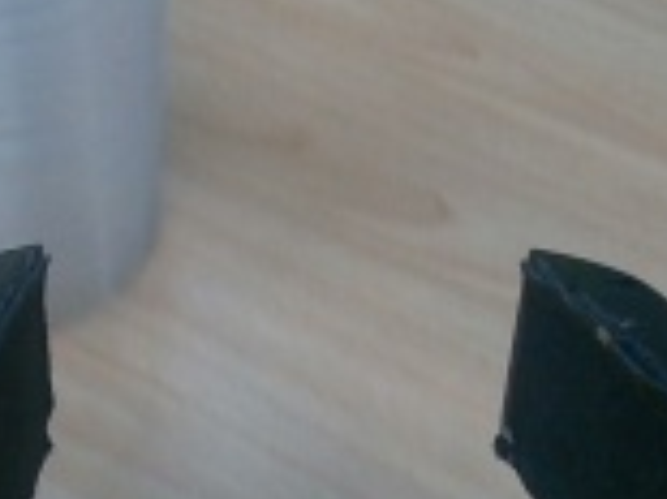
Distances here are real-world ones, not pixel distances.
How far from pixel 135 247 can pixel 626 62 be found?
0.547 ft

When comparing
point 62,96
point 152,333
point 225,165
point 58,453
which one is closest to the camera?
point 62,96

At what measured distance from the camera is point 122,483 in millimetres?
186

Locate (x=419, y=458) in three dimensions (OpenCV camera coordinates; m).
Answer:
(0.017, 0.044, 0.202)

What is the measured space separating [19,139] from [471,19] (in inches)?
7.00

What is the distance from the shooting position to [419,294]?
22.9 centimetres

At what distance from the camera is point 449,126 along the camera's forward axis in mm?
267

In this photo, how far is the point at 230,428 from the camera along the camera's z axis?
0.20 metres

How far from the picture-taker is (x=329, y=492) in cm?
19.3

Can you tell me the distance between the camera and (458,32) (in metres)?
0.29

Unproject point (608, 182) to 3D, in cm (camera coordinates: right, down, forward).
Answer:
(7.2, -1.7, 26.4)

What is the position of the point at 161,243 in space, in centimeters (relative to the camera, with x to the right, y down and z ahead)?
(-4.2, -0.2, 22.4)

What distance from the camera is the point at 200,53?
0.27m

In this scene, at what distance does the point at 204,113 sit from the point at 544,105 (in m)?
0.10

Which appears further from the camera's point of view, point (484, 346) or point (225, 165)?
point (225, 165)

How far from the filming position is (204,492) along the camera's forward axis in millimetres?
188

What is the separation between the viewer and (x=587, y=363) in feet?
0.29

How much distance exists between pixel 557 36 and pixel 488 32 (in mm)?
21

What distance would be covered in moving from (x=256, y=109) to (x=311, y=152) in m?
0.02

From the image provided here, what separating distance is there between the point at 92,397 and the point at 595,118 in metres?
0.16

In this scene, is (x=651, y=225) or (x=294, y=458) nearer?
(x=294, y=458)

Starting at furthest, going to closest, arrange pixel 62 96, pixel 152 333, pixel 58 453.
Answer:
pixel 152 333, pixel 58 453, pixel 62 96

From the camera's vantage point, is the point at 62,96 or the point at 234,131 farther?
the point at 234,131
